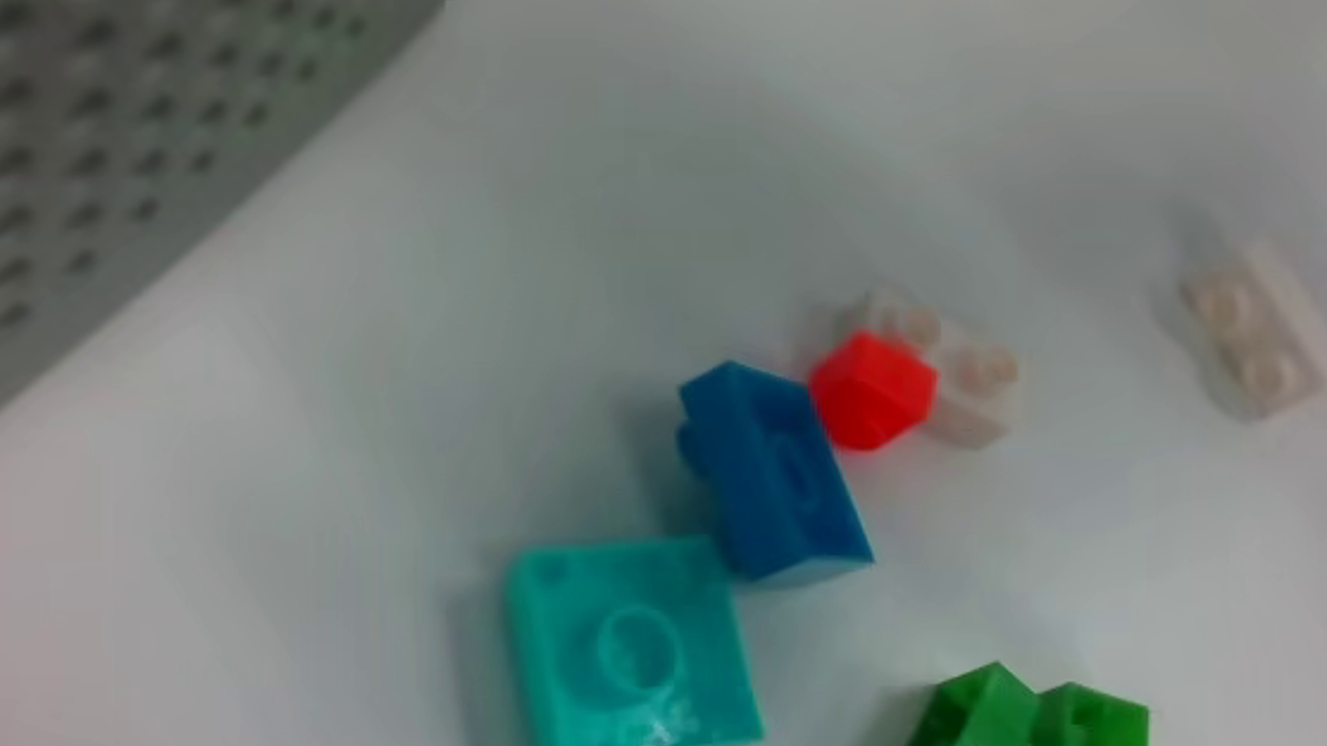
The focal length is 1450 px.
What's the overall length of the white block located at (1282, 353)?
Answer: 3.0 centimeters
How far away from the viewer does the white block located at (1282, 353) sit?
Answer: 28.3 centimeters
